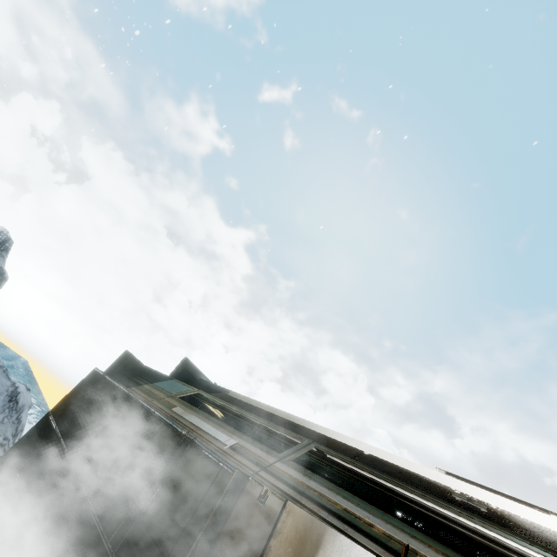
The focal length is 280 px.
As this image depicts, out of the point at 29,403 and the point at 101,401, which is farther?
the point at 29,403

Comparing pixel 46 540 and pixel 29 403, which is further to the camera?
pixel 29 403

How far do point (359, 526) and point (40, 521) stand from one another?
5.12 m

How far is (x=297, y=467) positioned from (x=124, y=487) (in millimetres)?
2607

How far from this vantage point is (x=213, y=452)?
3.80 metres

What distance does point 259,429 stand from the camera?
6.18m

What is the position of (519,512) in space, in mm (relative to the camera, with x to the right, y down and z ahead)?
(3558, 3455, 4117)

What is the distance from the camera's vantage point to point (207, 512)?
3.20m

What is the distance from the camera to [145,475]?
4.10m

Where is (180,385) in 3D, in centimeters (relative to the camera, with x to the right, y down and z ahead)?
(-260, 284, 741)

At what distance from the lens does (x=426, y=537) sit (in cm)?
266

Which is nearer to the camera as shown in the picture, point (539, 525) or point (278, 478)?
point (278, 478)

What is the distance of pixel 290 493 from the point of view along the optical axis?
10.6 feet

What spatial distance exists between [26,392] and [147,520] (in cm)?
1356

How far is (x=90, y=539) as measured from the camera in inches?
146

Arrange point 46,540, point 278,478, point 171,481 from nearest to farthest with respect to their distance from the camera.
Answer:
point 278,478, point 171,481, point 46,540

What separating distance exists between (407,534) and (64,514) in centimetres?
498

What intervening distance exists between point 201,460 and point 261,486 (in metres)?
0.96

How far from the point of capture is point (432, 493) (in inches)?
168

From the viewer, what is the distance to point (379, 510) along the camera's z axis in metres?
3.00

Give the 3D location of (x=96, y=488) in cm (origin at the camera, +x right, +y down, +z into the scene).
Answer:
(-289, 333, 441)

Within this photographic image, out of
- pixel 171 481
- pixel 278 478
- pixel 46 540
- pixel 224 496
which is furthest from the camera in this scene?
pixel 46 540

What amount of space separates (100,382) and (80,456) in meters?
2.46
